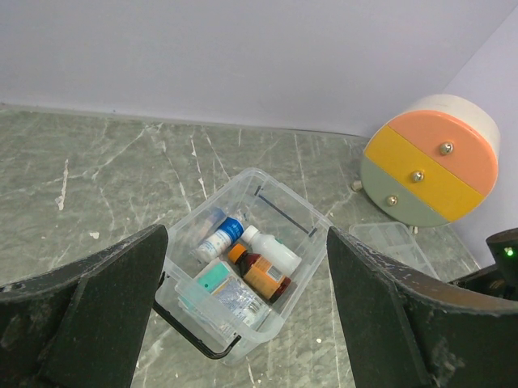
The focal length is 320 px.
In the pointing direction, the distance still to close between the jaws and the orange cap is 0.165 m.
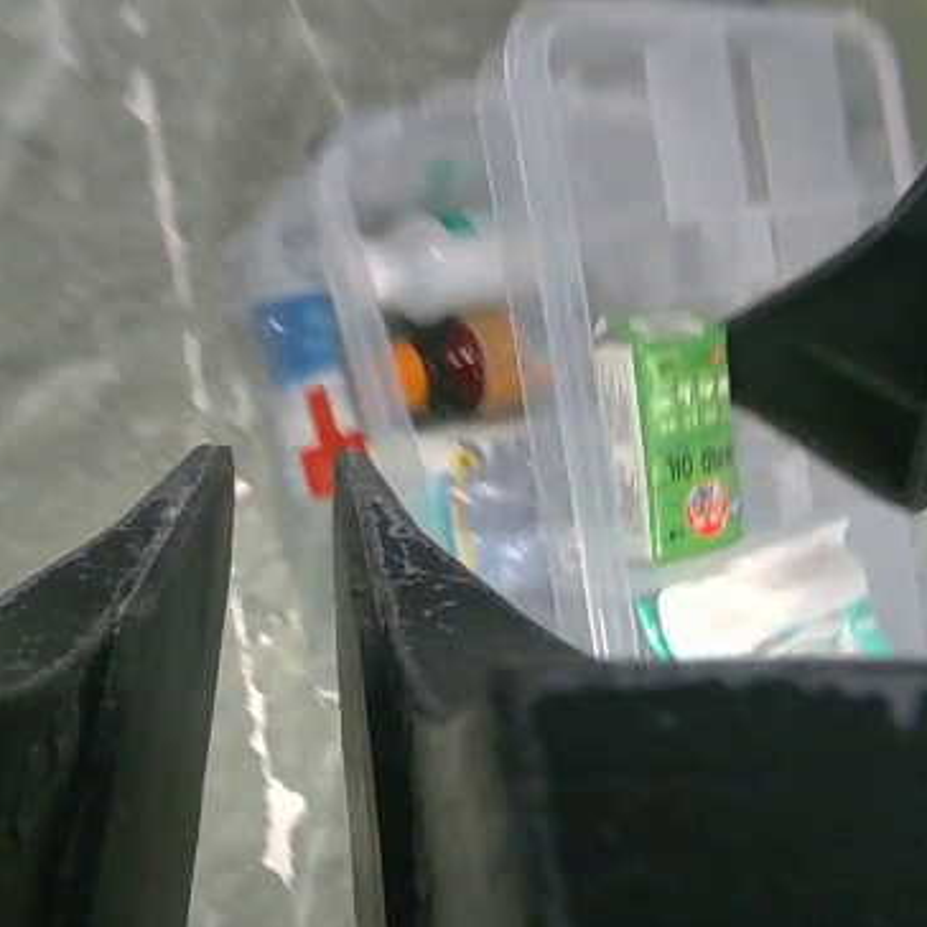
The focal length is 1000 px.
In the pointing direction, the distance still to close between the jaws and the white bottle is 0.207 m.
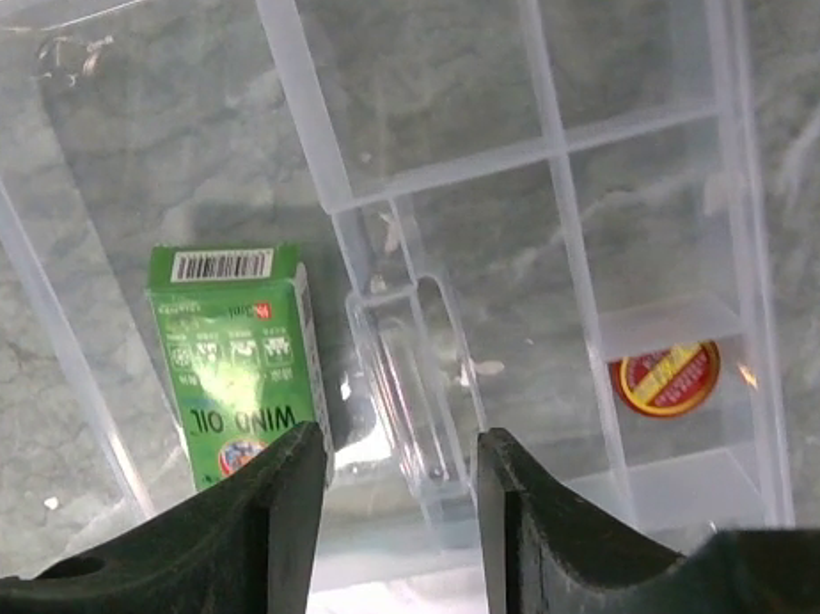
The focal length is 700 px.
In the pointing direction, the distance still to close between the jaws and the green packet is 0.023 m.
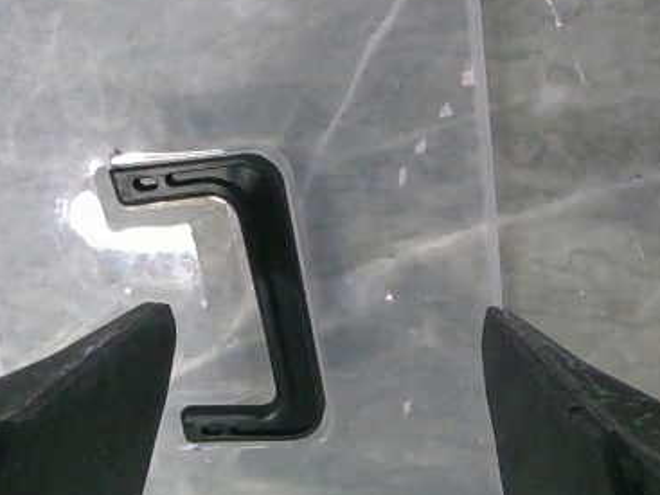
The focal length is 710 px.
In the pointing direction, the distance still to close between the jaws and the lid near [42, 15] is 0.069 m.
